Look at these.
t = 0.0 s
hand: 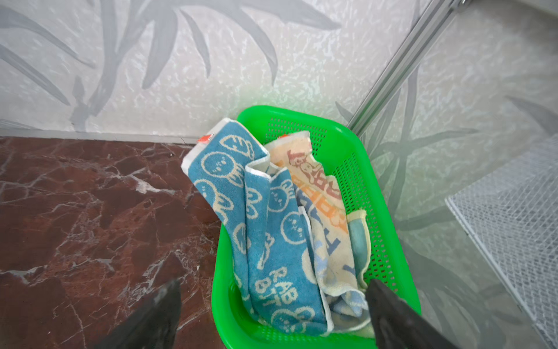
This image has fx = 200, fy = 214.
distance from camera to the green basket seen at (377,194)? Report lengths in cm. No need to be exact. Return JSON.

{"result_cm": 35}

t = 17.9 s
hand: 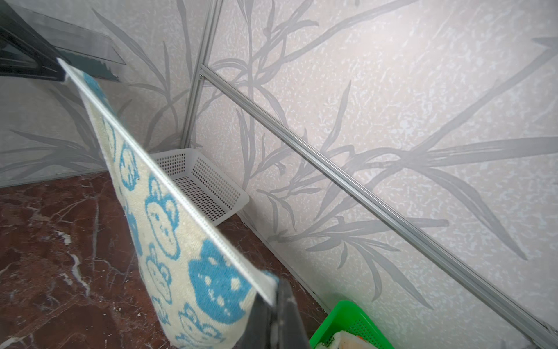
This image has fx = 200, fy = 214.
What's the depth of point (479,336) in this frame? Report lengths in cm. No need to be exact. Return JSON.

{"result_cm": 47}

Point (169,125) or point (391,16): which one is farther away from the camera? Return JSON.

{"result": "point (169,125)"}

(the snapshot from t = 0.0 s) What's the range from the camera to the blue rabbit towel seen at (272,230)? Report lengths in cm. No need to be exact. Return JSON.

{"result_cm": 32}

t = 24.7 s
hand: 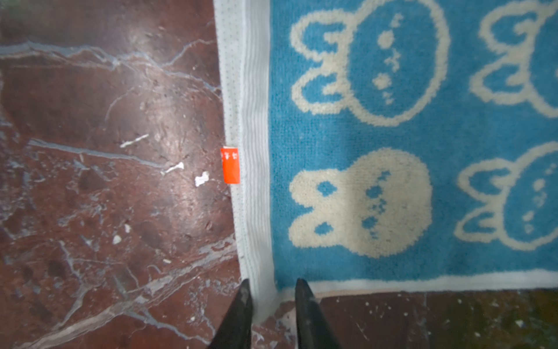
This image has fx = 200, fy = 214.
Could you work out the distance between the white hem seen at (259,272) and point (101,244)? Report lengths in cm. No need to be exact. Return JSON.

{"result_cm": 9}

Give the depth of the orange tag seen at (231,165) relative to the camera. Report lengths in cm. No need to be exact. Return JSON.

{"result_cm": 9}

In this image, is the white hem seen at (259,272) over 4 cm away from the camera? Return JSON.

{"result": true}

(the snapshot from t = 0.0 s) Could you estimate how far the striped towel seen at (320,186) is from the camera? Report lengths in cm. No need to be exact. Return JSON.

{"result_cm": 43}

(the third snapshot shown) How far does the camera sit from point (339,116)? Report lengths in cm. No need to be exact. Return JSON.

{"result_cm": 9}

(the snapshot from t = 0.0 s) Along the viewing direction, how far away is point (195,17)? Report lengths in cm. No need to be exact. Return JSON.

{"result_cm": 29}

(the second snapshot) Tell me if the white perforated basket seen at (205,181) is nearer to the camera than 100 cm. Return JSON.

{"result": true}

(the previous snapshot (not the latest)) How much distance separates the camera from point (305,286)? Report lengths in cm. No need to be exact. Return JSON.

{"result_cm": 70}

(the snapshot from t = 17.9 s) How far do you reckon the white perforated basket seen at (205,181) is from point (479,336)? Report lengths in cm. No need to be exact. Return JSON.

{"result_cm": 93}

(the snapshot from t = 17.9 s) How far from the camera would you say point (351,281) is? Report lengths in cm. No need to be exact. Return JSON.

{"result_cm": 63}

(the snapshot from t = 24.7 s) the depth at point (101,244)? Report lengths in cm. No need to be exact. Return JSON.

{"result_cm": 10}

